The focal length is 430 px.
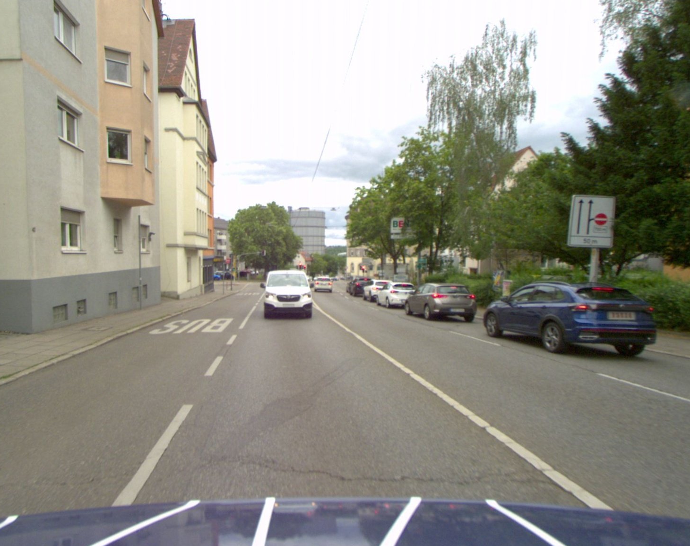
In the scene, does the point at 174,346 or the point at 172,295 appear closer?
the point at 174,346

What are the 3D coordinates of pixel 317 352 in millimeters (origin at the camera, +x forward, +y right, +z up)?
(10094, -772, -1868)

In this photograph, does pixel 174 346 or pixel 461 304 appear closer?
pixel 174 346

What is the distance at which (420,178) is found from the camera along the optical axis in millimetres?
37653

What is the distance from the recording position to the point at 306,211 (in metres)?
38.2

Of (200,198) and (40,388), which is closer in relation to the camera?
(40,388)

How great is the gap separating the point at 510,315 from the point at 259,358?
667cm

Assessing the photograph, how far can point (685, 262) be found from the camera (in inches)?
578

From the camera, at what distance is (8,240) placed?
9.54m

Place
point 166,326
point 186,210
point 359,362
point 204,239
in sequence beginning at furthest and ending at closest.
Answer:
point 204,239 > point 186,210 > point 166,326 > point 359,362

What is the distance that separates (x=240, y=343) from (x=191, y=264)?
23.6 meters

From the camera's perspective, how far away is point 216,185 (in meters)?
43.9

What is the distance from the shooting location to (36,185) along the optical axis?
10030mm

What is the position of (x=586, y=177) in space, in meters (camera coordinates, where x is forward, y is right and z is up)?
(15.87, 7.59, 3.09)

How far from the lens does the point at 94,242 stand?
13.6m

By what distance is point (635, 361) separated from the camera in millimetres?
9977

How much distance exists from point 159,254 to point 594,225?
18849mm

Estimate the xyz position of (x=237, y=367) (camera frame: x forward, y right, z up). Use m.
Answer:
(7.64, -2.06, -1.74)

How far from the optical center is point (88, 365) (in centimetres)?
775

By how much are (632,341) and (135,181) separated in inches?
593

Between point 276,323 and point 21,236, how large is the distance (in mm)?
9137

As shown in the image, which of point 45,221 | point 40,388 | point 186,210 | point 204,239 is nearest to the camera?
point 40,388

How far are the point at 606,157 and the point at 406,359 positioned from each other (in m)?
10.5
